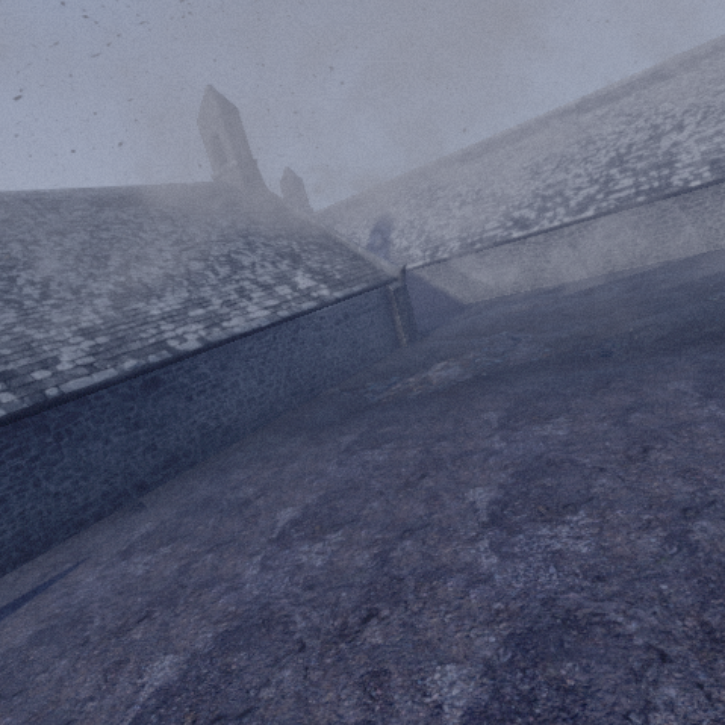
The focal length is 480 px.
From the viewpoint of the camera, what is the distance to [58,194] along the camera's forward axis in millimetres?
16964

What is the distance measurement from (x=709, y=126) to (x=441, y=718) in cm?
2788

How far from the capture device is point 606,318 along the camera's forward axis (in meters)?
15.7

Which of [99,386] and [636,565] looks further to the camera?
[99,386]

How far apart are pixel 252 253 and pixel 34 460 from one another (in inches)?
431

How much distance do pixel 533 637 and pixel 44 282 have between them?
552 inches

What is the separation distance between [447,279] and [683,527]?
2548cm

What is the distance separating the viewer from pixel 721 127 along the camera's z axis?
22.8m

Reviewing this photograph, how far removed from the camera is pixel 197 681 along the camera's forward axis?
15.7 ft

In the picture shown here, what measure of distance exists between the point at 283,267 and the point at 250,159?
26.0 ft

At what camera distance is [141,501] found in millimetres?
10946

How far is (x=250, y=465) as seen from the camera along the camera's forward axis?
11.3 metres

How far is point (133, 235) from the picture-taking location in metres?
16.4

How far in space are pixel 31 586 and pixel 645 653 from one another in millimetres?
9445

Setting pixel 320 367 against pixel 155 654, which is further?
pixel 320 367

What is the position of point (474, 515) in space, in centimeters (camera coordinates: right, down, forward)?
(153, 212, 654)

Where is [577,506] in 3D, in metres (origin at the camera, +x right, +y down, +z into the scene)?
(2.73, 1.85, 6.11)

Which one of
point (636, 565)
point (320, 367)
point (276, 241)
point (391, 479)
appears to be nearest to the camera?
point (636, 565)

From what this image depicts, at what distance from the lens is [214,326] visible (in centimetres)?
1403

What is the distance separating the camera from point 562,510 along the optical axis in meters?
6.10

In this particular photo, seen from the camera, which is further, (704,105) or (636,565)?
(704,105)

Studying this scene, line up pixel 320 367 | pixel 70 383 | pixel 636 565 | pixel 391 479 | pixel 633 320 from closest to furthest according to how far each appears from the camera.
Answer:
pixel 636 565, pixel 391 479, pixel 70 383, pixel 633 320, pixel 320 367

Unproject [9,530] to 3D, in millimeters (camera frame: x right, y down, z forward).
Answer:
(-7012, 3345, 9116)
